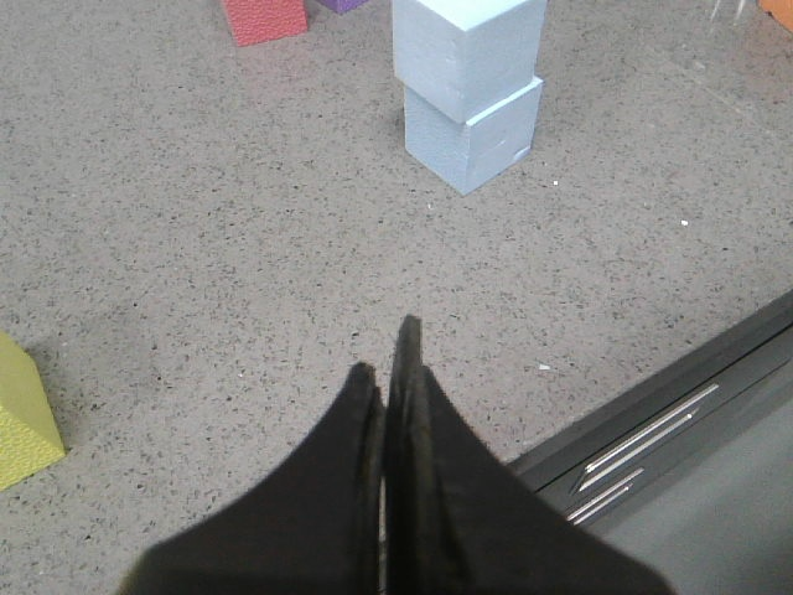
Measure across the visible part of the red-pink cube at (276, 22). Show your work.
Actual size ≈ 6.1 cm
Opposite edges: (229, 22), (306, 22)
Size in pixels = 306 − 229 = 77 px
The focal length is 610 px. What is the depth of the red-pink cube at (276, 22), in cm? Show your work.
Depth = focal length × actual size ÷ size in pixels = 610 × 6.1 ÷ 77 = 48.3 cm
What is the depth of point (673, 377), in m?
0.343
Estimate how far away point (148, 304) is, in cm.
35.0
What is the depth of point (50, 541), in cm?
27.5
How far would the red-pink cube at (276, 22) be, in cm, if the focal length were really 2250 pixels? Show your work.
Depth = focal length × actual size ÷ size in pixels = 2250 × 6.1 ÷ 77 = 178.2 cm
